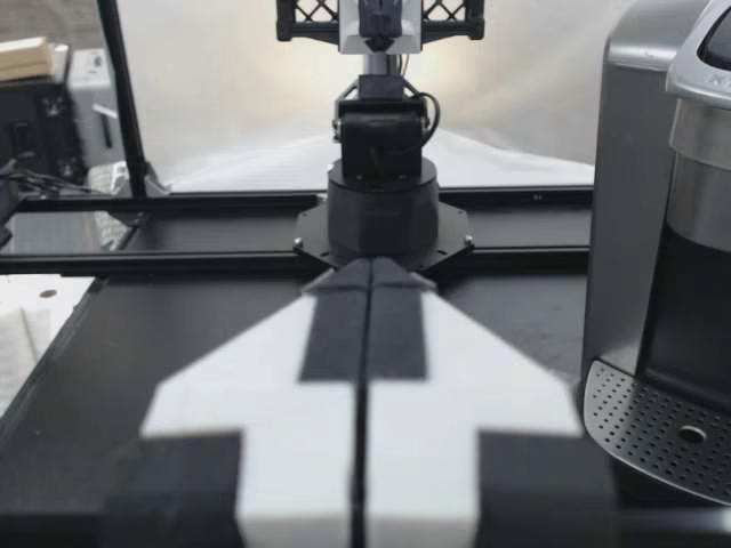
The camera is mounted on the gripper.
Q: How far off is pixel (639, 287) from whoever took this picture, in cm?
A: About 54.2 cm
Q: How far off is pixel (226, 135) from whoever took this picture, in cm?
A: About 110.1 cm
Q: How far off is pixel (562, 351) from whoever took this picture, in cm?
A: About 66.8 cm
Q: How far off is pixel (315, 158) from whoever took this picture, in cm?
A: About 109.2 cm
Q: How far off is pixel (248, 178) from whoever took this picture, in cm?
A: About 103.4 cm
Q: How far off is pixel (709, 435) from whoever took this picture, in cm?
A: About 52.1 cm
